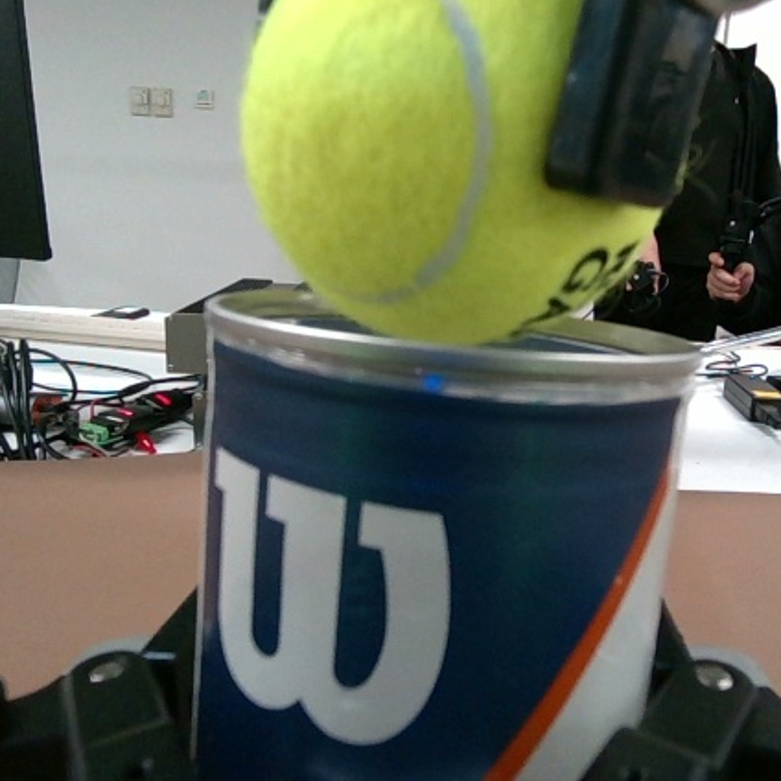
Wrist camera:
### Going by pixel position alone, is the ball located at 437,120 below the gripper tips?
No.

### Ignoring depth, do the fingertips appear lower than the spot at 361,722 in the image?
No.

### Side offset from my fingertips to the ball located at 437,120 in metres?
0.006 metres to the right.

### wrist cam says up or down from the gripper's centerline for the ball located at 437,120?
Up.

